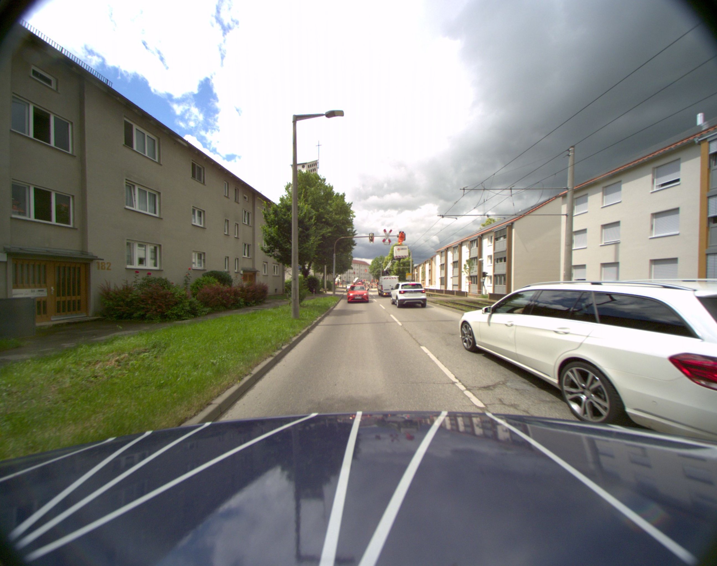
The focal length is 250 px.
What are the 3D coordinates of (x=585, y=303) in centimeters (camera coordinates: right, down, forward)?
(260, 20, 291)

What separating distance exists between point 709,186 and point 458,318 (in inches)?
530

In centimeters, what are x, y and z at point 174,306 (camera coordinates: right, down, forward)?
(-740, 82, 1007)

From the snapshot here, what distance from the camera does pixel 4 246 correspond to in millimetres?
7322

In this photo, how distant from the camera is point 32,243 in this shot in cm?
810

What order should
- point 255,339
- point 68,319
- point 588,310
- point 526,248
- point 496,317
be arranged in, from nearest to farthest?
point 588,310 < point 496,317 < point 255,339 < point 68,319 < point 526,248

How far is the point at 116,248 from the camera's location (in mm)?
10415

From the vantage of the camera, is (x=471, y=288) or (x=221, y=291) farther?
(x=471, y=288)

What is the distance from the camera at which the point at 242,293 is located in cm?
1467

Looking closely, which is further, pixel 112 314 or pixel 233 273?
pixel 233 273

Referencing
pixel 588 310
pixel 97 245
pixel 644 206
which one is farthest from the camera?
pixel 644 206

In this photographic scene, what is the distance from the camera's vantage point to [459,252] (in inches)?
1663

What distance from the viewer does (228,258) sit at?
702 inches

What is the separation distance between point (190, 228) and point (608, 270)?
88.0 ft

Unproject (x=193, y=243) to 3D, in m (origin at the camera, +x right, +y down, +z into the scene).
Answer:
(-9.63, -2.42, 14.56)

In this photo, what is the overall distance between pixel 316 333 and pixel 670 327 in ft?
25.3

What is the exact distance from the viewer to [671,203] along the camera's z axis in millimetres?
13521

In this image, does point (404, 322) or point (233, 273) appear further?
point (233, 273)

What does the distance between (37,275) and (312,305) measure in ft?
33.5

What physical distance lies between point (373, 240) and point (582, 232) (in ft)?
53.9

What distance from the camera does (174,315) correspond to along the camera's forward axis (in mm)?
9795

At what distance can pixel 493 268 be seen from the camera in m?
32.0

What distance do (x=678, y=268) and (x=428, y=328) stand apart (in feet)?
49.5
